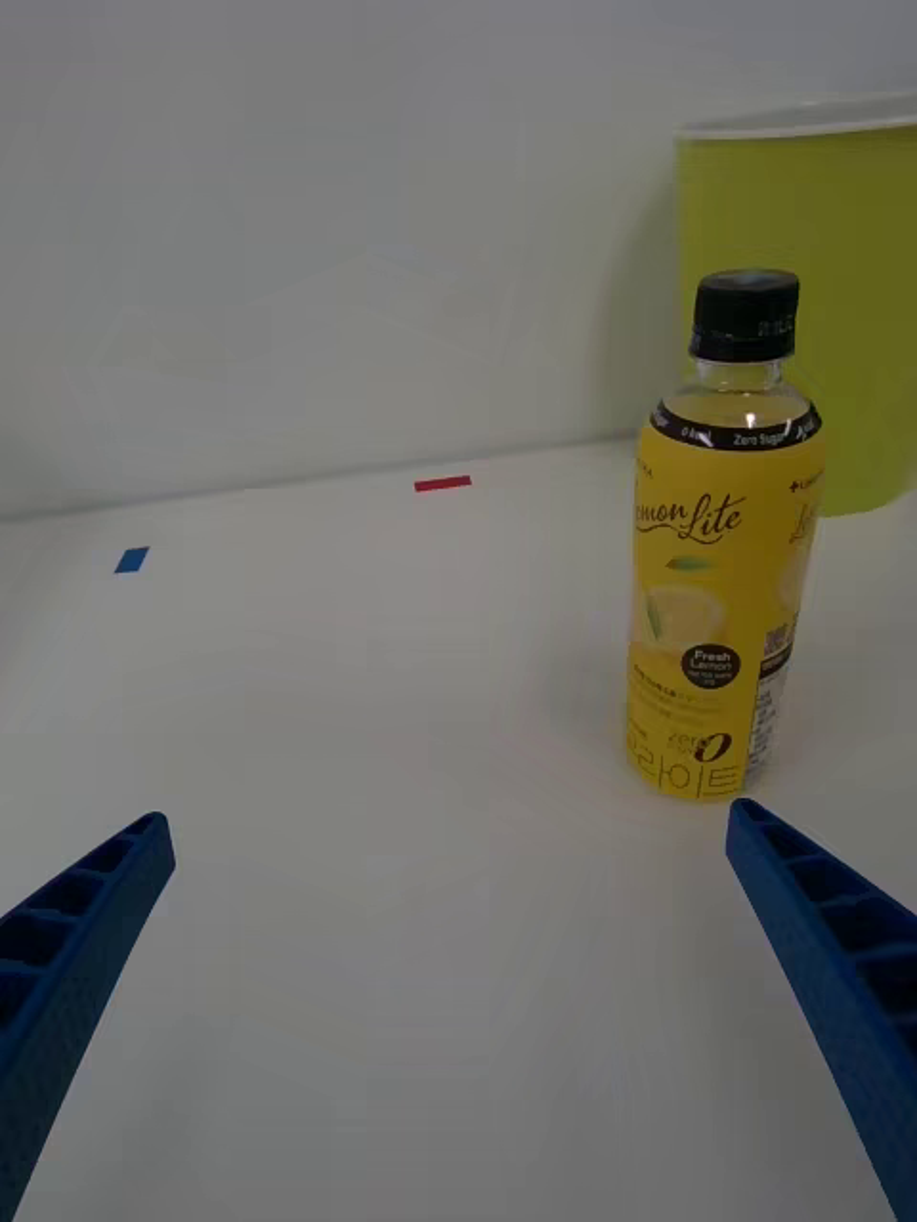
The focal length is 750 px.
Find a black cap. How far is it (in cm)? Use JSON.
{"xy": [726, 316], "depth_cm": 22.5}
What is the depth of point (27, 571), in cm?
59.5
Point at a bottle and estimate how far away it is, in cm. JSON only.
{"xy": [730, 485], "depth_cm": 23.7}
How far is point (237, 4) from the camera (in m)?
0.462
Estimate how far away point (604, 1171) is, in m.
0.213
